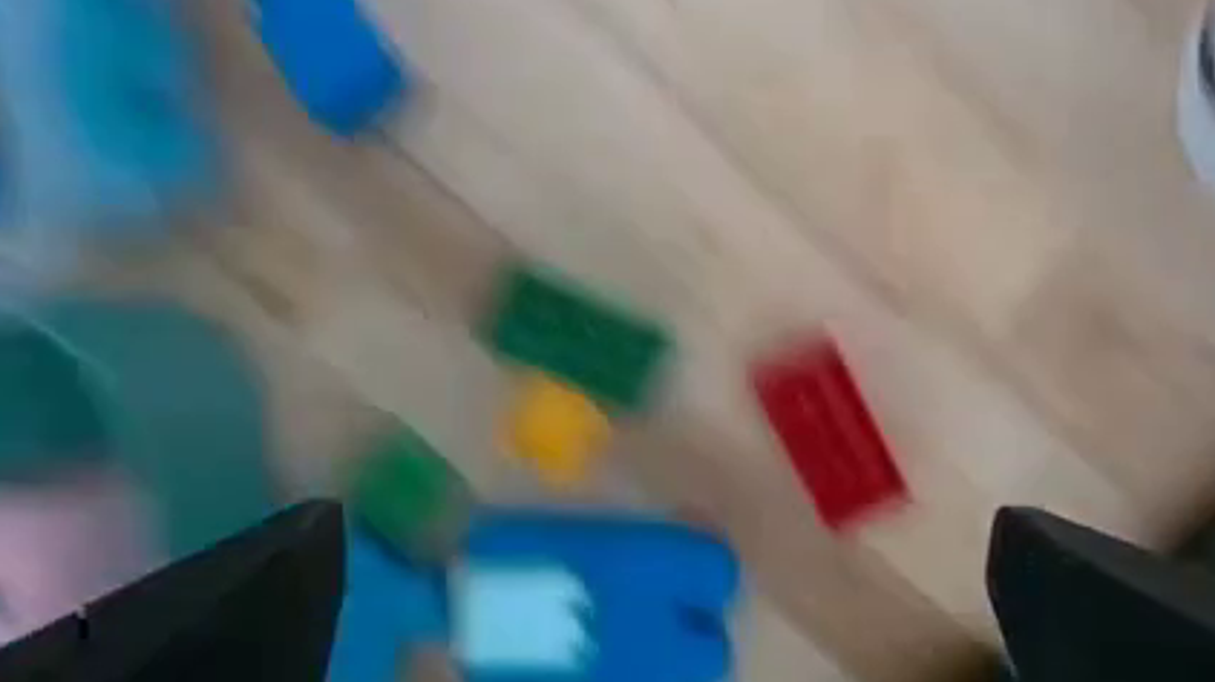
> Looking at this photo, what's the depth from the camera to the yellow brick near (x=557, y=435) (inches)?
13.3
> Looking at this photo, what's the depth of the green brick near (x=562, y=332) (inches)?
12.8
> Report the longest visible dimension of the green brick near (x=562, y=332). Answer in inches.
2.3
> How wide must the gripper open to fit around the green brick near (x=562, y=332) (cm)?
3.0
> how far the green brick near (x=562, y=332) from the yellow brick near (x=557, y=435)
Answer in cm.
3.8
